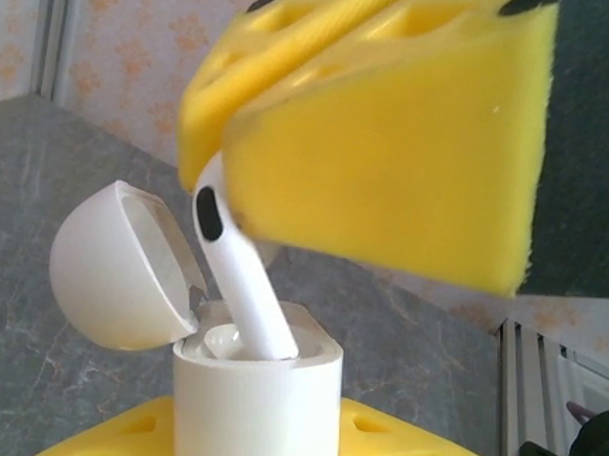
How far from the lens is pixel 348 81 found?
0.062 meters

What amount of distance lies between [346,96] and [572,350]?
0.755m

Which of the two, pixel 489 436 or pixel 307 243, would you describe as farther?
pixel 489 436

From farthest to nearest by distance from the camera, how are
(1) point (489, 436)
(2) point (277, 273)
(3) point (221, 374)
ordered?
(2) point (277, 273) > (1) point (489, 436) > (3) point (221, 374)

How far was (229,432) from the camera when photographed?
2.37 inches

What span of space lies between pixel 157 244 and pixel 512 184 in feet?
0.134

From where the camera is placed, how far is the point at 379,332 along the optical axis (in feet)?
1.989

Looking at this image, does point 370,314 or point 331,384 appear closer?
point 331,384

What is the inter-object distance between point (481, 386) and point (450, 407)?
0.065 metres

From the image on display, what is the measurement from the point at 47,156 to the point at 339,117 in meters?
0.660

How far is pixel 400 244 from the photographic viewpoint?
68 millimetres

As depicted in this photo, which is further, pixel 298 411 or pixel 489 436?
pixel 489 436

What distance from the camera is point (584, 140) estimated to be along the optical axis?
6.8 centimetres

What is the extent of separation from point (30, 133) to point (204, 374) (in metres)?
0.706

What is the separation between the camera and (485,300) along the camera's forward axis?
73.5 cm

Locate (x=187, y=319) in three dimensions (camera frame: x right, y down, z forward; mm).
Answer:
(-14, 11, 65)

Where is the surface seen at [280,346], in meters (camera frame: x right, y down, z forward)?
(-0.003, 0.014, 0.066)

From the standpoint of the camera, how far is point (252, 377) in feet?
0.196

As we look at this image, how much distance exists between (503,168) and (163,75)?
0.748 metres

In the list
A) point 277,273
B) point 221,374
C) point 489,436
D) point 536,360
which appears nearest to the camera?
point 221,374

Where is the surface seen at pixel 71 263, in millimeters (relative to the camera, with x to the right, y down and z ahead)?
(-27, 4, 61)

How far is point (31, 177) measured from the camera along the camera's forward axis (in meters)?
0.592

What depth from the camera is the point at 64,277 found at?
0.062 m
